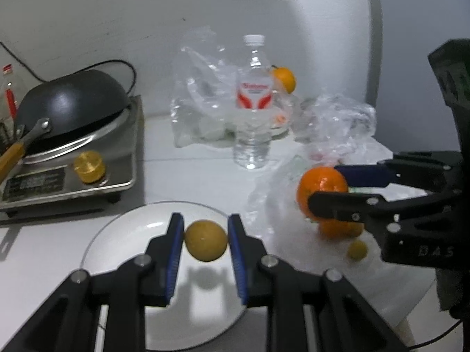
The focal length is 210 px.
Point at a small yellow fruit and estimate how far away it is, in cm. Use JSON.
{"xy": [206, 239], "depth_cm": 11.2}
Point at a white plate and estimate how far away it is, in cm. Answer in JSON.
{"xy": [122, 245], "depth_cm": 22.3}
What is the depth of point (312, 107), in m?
0.351
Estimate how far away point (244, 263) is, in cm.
7.8
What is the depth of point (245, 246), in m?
0.090
